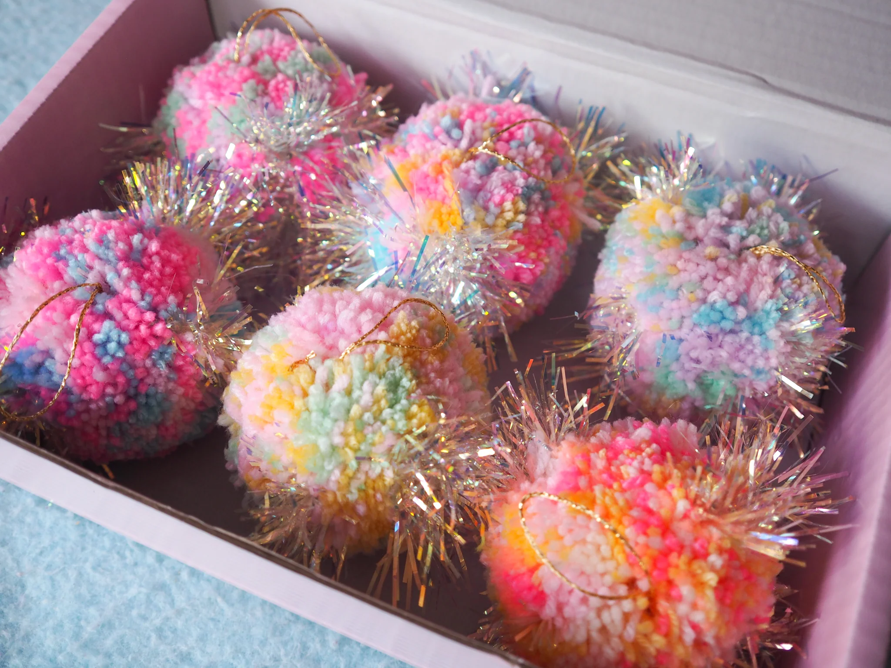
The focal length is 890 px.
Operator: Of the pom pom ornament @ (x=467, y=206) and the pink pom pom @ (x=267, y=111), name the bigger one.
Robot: the pom pom ornament
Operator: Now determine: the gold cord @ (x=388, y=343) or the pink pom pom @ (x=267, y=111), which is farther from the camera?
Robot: the pink pom pom
